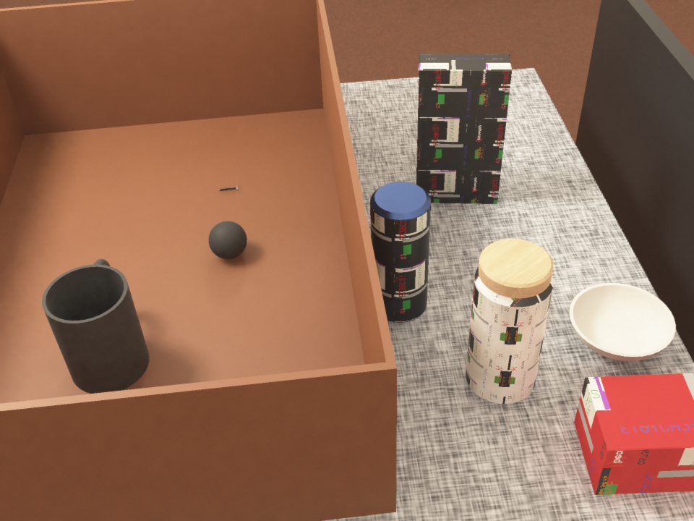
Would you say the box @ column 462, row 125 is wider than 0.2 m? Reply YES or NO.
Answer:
NO
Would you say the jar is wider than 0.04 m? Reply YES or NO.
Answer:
YES
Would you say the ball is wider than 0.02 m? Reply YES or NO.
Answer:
YES
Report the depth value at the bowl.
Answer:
around 0.756 m
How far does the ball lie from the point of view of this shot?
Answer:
around 0.817 m
